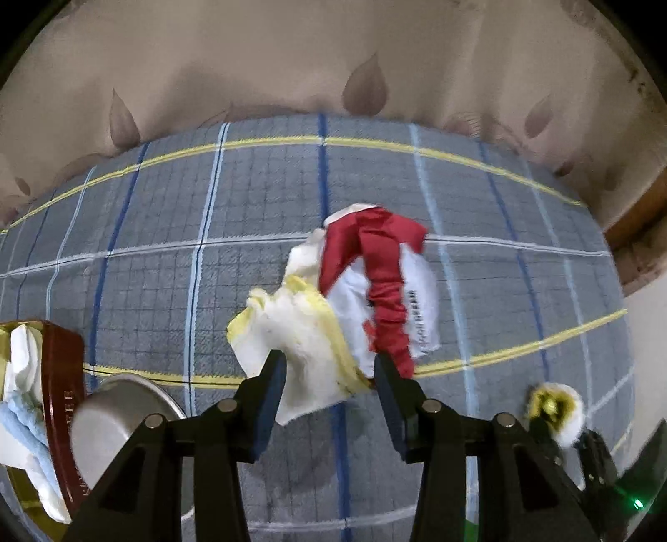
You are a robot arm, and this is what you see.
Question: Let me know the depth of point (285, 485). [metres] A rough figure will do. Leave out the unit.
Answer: 0.13

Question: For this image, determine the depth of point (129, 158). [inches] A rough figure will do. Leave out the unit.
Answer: 8

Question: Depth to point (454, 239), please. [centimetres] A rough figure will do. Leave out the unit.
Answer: 21

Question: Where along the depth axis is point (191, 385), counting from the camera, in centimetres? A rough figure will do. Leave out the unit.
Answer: 15

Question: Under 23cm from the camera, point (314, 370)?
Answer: yes

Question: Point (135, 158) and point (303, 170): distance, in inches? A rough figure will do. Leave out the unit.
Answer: 8

